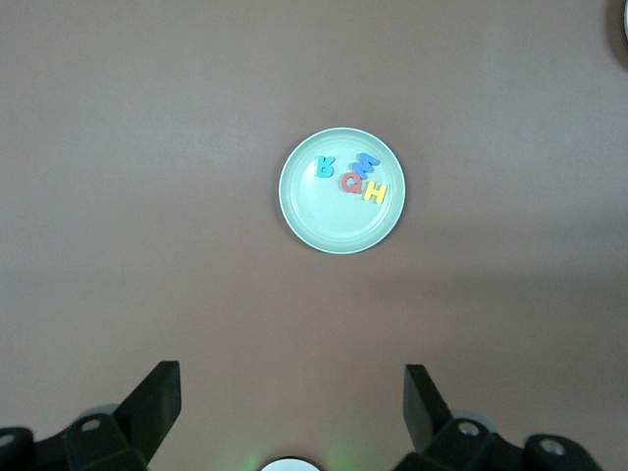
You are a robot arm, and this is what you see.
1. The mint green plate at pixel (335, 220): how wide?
201 mm
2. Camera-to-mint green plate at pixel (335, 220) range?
632 mm
